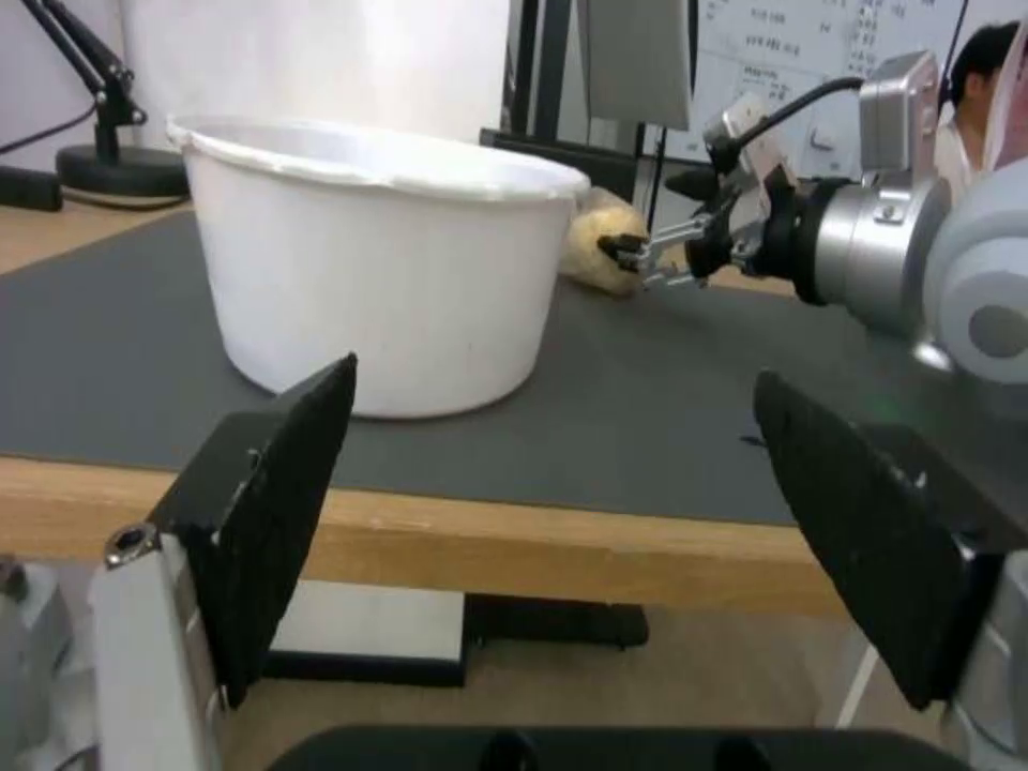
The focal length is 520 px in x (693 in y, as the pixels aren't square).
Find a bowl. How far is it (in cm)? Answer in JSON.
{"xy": [374, 268], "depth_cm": 22.7}
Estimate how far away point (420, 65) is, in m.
0.77
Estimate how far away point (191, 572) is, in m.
0.08
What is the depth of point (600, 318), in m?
0.45
